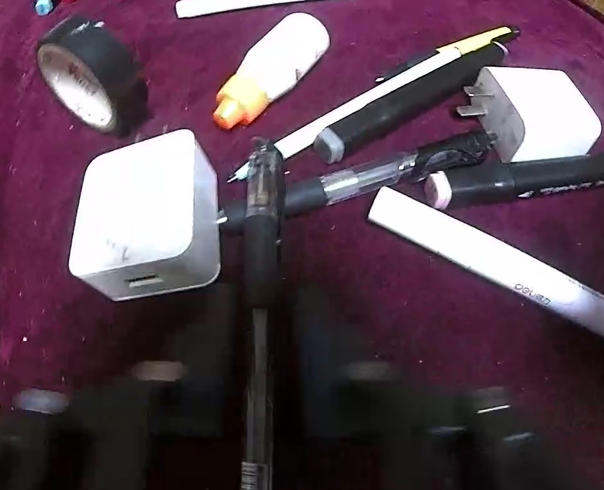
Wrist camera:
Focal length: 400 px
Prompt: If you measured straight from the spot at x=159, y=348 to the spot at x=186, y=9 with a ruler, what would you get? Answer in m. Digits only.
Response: 0.205

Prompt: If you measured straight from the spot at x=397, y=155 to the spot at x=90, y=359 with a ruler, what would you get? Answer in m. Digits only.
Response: 0.140

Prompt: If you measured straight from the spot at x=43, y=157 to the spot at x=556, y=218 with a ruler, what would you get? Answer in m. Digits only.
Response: 0.244

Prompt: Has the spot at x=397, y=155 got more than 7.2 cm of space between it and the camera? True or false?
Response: True.

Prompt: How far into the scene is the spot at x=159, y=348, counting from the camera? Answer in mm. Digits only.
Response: 123

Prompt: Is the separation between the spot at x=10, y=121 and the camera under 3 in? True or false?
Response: False.

